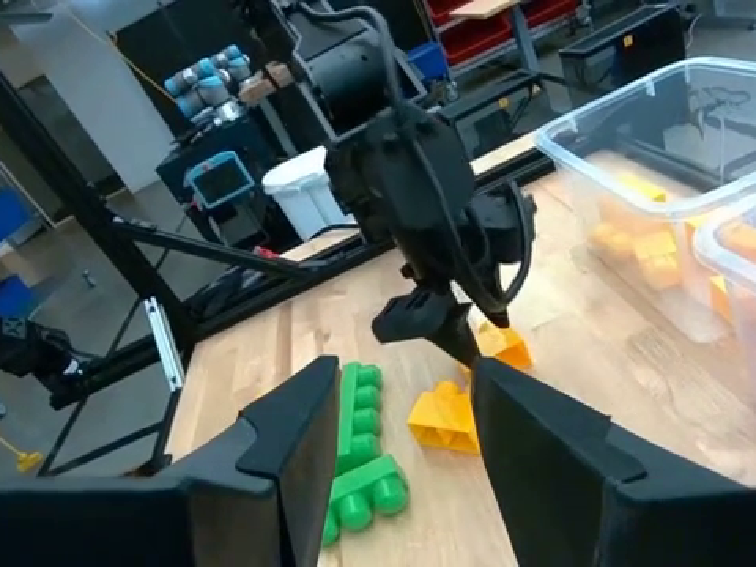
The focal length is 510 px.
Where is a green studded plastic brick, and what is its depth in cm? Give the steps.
Location: (369, 493)
Edges: (346, 474), (370, 523)
Size in pixels = √((370 − 346)² + (523 − 474)²) = 55 px
True size ≈ 4.4 cm
Distance = focal length × true size / size in pixels = 510 × 4.4 / 55 = 40.8 cm
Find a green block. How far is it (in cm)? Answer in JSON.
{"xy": [358, 448], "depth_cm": 46.3}
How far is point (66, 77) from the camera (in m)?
4.933
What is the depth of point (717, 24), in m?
3.278
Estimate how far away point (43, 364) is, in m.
0.847
